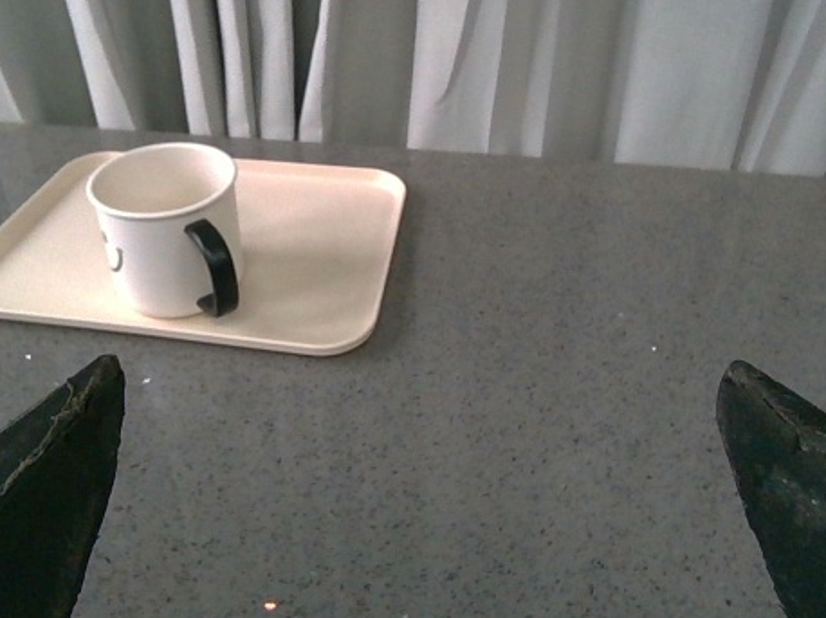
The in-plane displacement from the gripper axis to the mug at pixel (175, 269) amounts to 12 cm left and 18 cm down.
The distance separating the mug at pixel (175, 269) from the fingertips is 37 cm.
